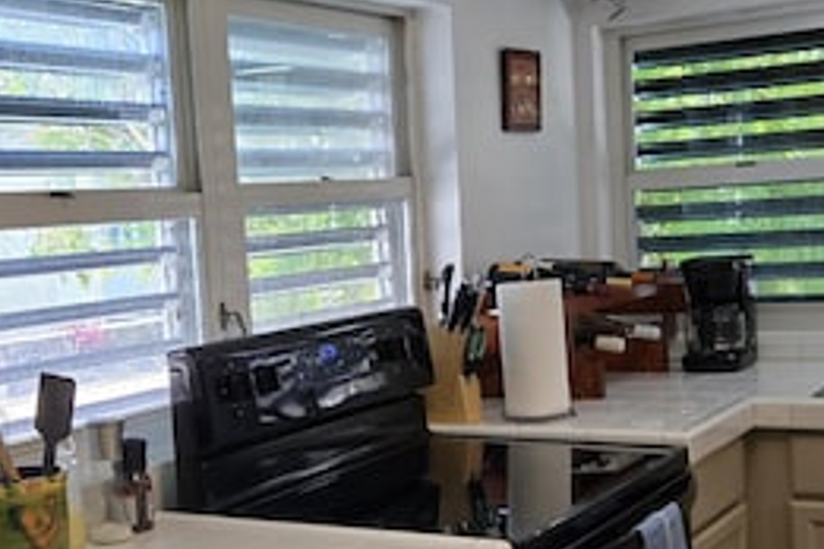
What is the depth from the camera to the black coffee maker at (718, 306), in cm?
317.6
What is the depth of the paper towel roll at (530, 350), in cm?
260.4
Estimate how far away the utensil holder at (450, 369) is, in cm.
265.0
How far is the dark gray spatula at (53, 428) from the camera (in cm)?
178.5
